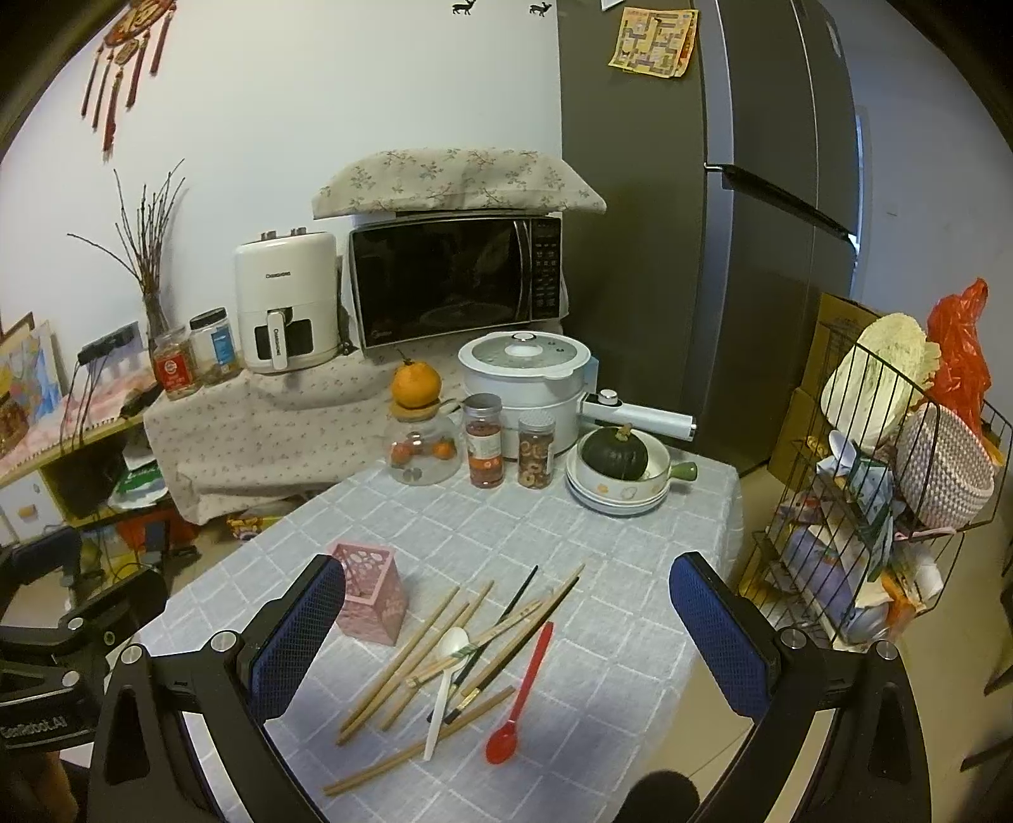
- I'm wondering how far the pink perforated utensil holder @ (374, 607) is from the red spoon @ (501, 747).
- I'd say 18.7 cm.
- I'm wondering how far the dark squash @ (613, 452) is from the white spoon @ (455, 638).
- I'd say 33.1 cm.
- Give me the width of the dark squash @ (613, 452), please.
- I'd put it at 9.9 cm.
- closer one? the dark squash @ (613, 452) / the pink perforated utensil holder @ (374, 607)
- The pink perforated utensil holder is in front.
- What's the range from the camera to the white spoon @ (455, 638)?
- Its depth is about 39.9 cm.
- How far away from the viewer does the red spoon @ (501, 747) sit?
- About 29.0 cm from the camera.
